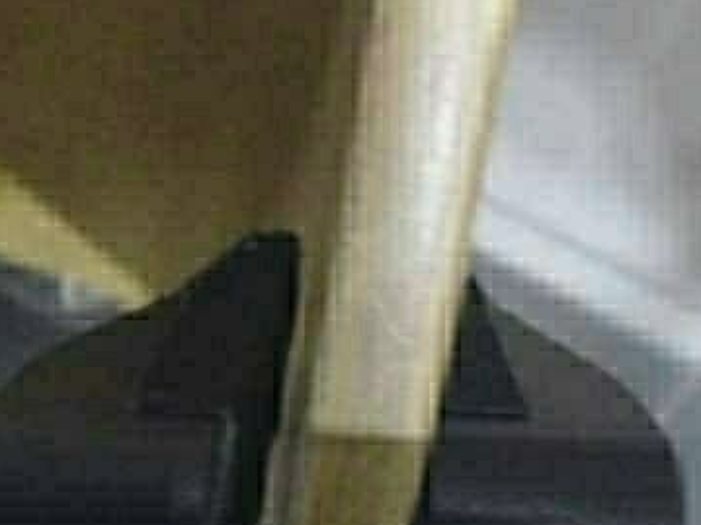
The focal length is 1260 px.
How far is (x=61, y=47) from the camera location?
48.1cm

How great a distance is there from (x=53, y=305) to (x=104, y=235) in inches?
23.29

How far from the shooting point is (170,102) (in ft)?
1.574

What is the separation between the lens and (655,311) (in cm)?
95.0

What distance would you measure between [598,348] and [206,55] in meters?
0.583

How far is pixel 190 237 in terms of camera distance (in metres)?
0.509

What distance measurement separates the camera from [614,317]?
0.960 metres

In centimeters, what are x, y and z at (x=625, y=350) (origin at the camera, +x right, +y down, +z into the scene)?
(20.9, 6.7, 97.1)

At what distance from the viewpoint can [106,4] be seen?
0.466m

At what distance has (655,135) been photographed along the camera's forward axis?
879 millimetres

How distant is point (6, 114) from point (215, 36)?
0.334 ft

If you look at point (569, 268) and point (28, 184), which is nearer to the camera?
point (28, 184)

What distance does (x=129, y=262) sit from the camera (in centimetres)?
52.5

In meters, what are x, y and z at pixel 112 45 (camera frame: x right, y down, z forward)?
(-0.090, -0.082, 0.475)

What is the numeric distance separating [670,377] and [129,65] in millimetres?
616

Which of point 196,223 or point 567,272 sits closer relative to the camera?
point 196,223

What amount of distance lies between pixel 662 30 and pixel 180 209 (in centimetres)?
45.5

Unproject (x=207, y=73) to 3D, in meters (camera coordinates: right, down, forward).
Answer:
(-0.053, -0.070, 0.468)

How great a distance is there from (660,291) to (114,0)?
1.915 ft

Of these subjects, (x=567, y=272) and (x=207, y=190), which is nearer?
(x=207, y=190)

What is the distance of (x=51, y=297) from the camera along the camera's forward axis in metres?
1.087
